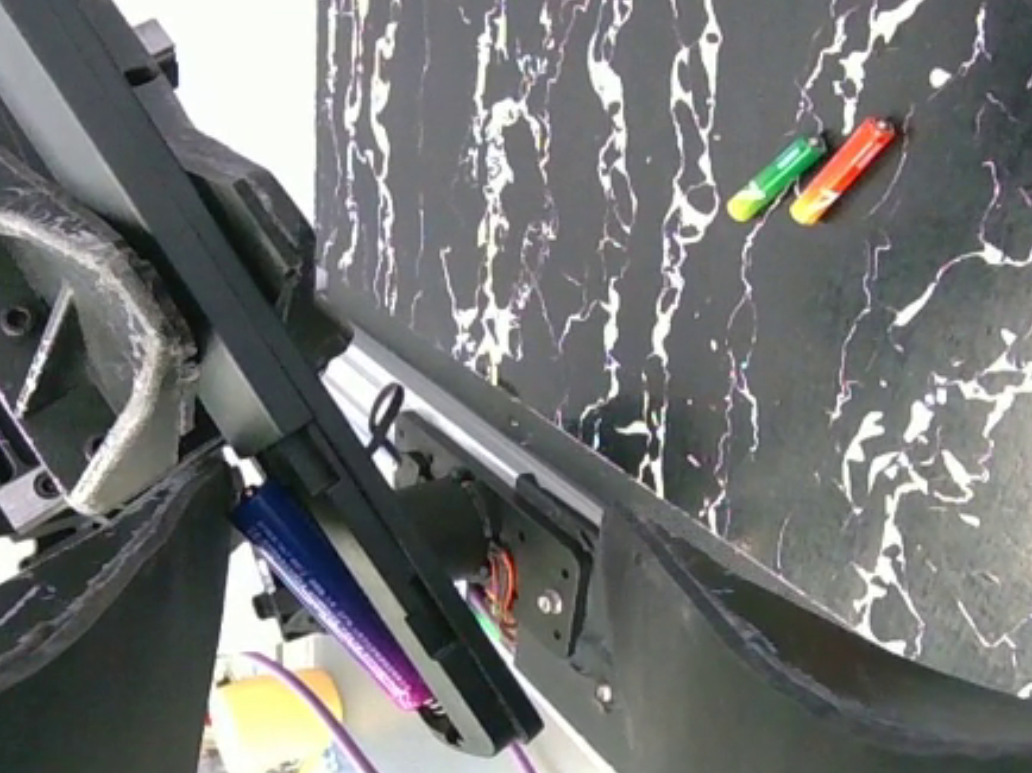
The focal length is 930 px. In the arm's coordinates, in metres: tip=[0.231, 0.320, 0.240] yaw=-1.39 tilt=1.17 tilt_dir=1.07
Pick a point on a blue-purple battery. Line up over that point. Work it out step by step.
Blue-purple battery: at (272, 519)
Where the gripper would land: (421, 526)
Offset right in the image ~ -0.003 m
Offset up in the image ~ 0.005 m
Image right, in the arm's axes = (cos(yaw), sin(yaw)) = (cos(-1.39), sin(-1.39)) = (0.180, -0.984)
Image up, in the arm's axes = (-sin(yaw), cos(yaw)) = (0.984, 0.180)
Move = offset right * image right + offset up * image up = -0.003 * (0.180, -0.984) + 0.005 * (0.984, 0.180) = (0.004, 0.004) m
Goal = tip + move = (0.231, 0.320) + (0.004, 0.004) = (0.235, 0.324) m
Distance to move = sqrt(0.004**2 + 0.004**2) = 0.006 m
Lined up to begin with (within 0.02 m)? 0.006 < 0.02, so yes
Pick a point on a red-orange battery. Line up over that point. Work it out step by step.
Red-orange battery: at (869, 139)
Where the gripper would land: (421, 526)
Offset right in the image ~ -0.087 m (as if seen from straight overhead; perspective puts the point's pixel right of the landing spot)
Offset up in the image ~ 0.064 m
Image right, in the arm's axes = (cos(yaw), sin(yaw)) = (cos(-1.39), sin(-1.39)) = (0.180, -0.984)
Image up, in the arm's axes = (-sin(yaw), cos(yaw)) = (0.984, 0.180)
Move = offset right * image right + offset up * image up = -0.087 * (0.180, -0.984) + 0.064 * (0.984, 0.180) = (0.047, 0.097) m
Goal = tip + move = (0.231, 0.320) + (0.047, 0.097) = (0.278, 0.417) m
Distance to move = sqrt(0.047**2 + 0.097**2) = 0.108 m
Lined up to begin with (within 0.02 m)? 0.108 >= 0.02, so no
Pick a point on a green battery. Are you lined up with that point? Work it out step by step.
Green battery: at (807, 151)
Where the gripper would land: (421, 526)
Offset right in the image ~ -0.111 m (as if seen from straight overhead; perspective puts the point's pixel right of the landing spot)
Offset up in the image ~ 0.060 m
Image right, in the arm's axes = (cos(yaw), sin(yaw)) = (cos(-1.39), sin(-1.39)) = (0.180, -0.984)
Image up, in the arm's axes = (-sin(yaw), cos(yaw)) = (0.984, 0.180)
Move = offset right * image right + offset up * image up = -0.111 * (0.180, -0.984) + 0.060 * (0.984, 0.180) = (0.039, 0.120) m
Goal = tip + move = (0.231, 0.320) + (0.039, 0.120) = (0.270, 0.440) m
Distance to move = sqrt(0.039**2 + 0.120**2) = 0.126 m
Lined up (within 0.02 m)? 0.126 >= 0.02, so no
